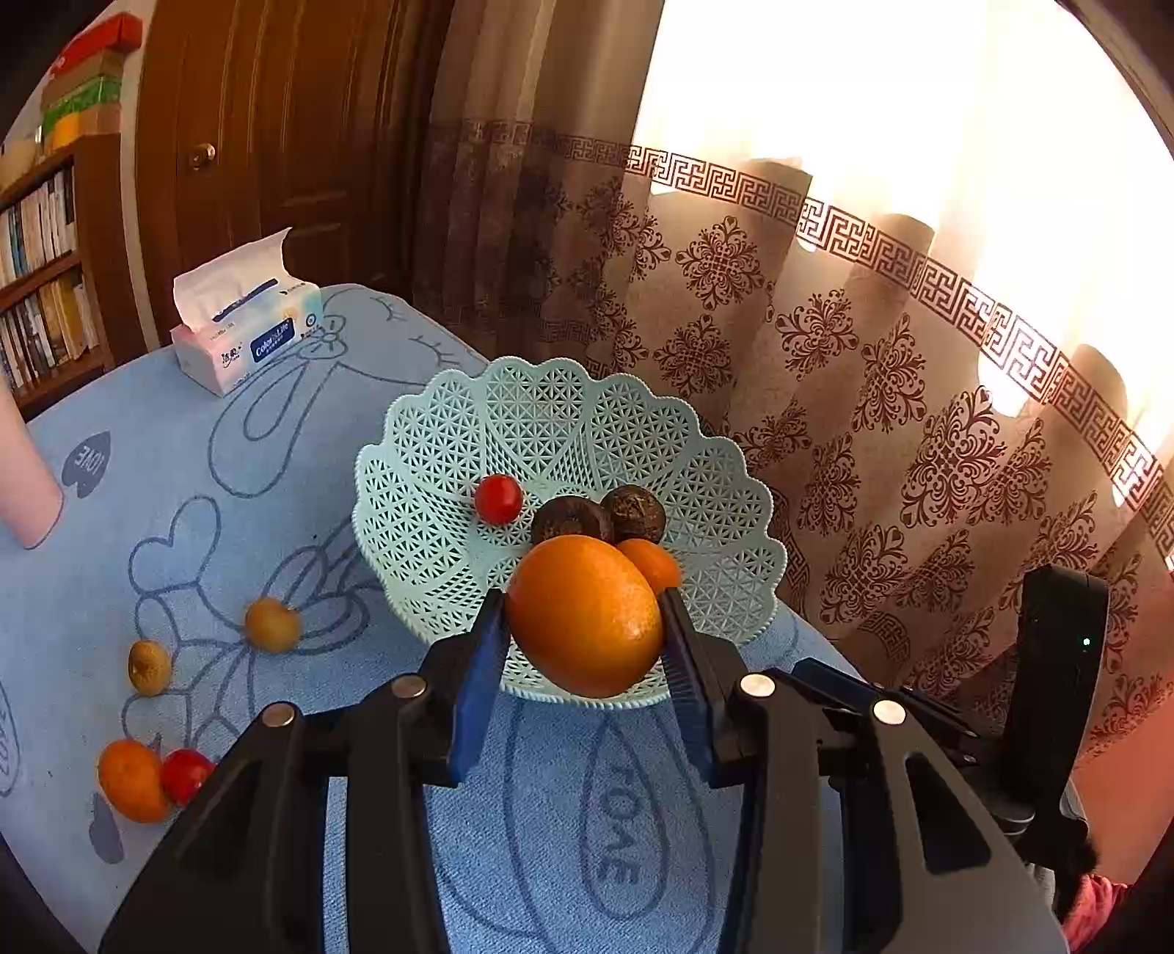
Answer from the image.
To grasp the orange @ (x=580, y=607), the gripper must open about 0.041 meters.
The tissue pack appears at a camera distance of 0.273 meters.
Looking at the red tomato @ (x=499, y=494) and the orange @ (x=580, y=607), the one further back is the red tomato.
